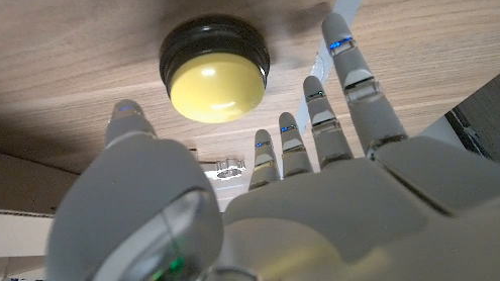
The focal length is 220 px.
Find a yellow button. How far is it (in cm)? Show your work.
Pixel: (216, 83)
Edges: (171, 87), (264, 87)
Size in the image = 264 - 171 = 93 px
Actual size ≈ 6.8 cm
Depth = focal length · actual size / size in the image = 220 · 6.8 / 93 = 16.1 cm
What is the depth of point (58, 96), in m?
0.195
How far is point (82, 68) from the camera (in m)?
0.173
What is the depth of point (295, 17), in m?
0.160
